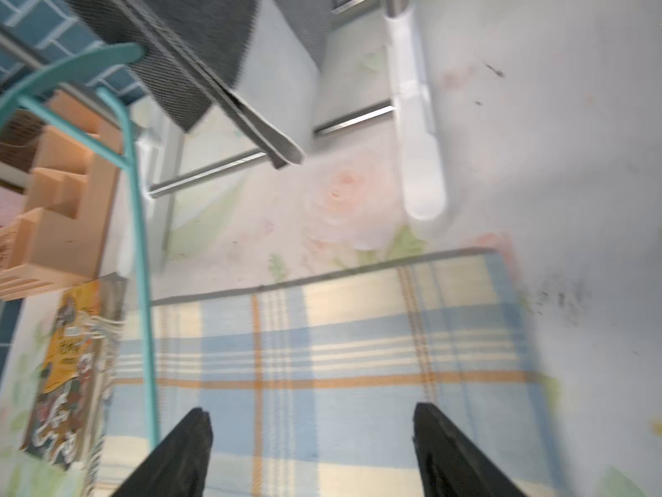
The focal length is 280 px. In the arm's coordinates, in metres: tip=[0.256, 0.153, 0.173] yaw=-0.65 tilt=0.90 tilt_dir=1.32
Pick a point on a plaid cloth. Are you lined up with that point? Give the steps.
Plaid cloth: at (310, 365)
Going straight down, the gripper lands at: (392, 387)
Error right in the picture ~ -0.074 m
Error up in the picture ~ 0.016 m
Picture right, in the arm's axes = (cos(yaw), sin(yaw)) = (cos(-0.65), sin(-0.65)) = (0.796, -0.605)
Picture up, in the arm's axes = (-sin(yaw), cos(yaw)) = (0.605, 0.796)
Move = error right * picture right + error up * picture up = -0.074 * (0.796, -0.605) + 0.016 * (0.605, 0.796) = (-0.049, 0.058) m
New position = tip + move = (0.256, 0.153) + (-0.049, 0.058) = (0.207, 0.211) m
Length of the move = sqrt((-0.049)**2 + 0.058**2) = 0.076 m
Lined up (within 0.02 m)? 0.076 >= 0.02, so no
